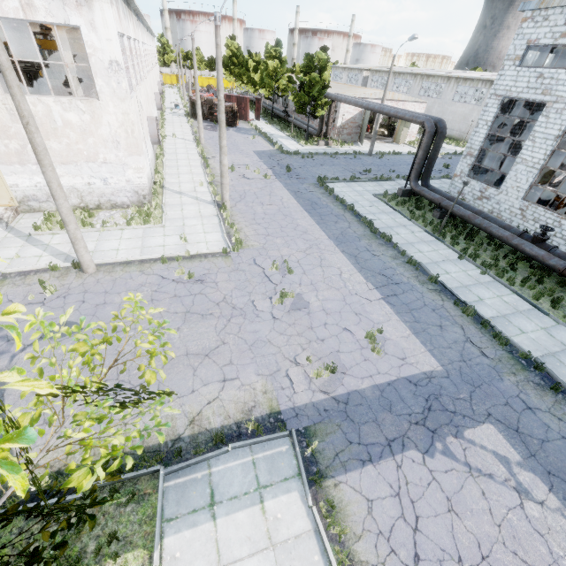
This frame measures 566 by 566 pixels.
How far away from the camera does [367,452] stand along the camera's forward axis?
23.1 feet

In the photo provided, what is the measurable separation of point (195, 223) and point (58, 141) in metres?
7.30

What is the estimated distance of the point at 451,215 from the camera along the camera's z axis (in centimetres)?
1919

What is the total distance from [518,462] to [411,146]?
40.1 meters

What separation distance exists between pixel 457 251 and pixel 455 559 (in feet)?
44.8

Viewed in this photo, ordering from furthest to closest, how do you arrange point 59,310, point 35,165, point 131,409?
point 35,165 > point 59,310 > point 131,409

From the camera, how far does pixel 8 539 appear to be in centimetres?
531

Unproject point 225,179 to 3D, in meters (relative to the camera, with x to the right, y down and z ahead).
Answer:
(-3.39, -6.08, 16.56)

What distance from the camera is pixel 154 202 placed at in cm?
1695

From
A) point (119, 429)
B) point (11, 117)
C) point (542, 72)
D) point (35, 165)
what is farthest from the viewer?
point (542, 72)

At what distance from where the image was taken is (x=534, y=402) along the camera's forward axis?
8.52m

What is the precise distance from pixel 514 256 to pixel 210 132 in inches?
1345

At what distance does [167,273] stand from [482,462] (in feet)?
39.5

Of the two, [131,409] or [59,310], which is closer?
[131,409]

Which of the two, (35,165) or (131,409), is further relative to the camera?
(35,165)

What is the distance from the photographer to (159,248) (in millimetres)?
13523

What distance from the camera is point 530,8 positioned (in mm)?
16156

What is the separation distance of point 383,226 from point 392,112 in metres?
10.7

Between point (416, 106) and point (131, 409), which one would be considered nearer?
point (131, 409)

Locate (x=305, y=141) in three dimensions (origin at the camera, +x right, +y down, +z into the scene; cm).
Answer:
(268, -1688, 3366)

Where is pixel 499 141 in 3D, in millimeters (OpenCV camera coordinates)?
(16368, -10677, 21422)

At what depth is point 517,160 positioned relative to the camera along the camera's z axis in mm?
17984

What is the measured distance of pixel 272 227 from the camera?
16.2m
